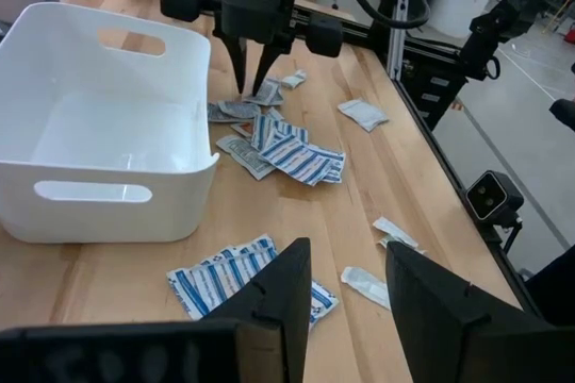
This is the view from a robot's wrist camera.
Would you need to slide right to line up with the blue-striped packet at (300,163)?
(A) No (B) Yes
(A)
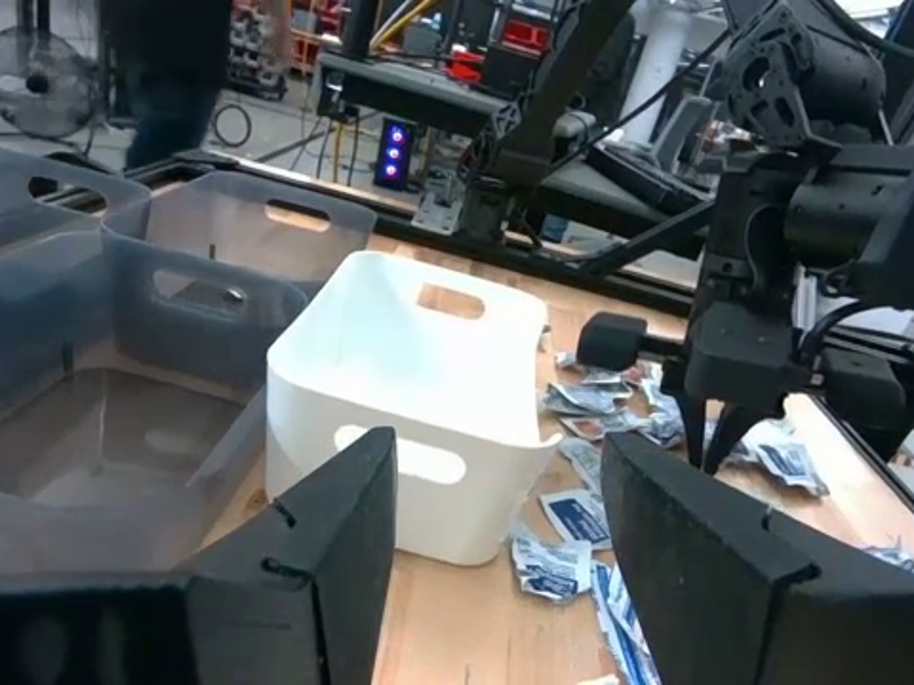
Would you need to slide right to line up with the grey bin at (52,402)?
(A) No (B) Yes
(A)
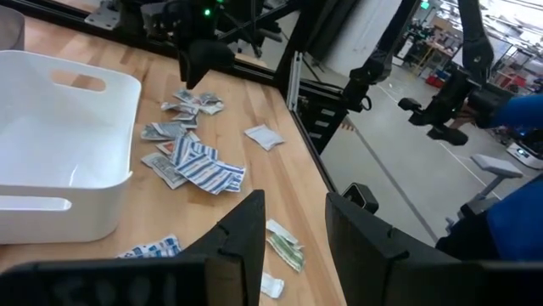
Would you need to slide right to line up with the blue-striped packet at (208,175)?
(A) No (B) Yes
(A)
